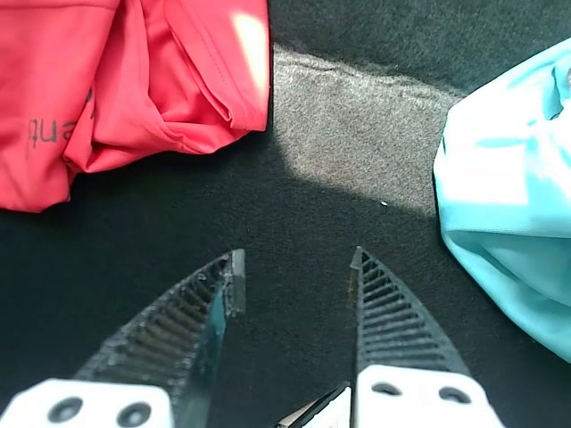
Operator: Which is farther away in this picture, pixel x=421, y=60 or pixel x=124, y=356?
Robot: pixel x=421, y=60
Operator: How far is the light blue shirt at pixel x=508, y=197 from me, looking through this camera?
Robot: ~23.8 centimetres
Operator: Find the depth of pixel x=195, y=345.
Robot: ~9.2 centimetres
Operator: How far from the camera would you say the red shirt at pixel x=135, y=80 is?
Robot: ~24.0 centimetres
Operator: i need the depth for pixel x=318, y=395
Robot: ~28.0 centimetres
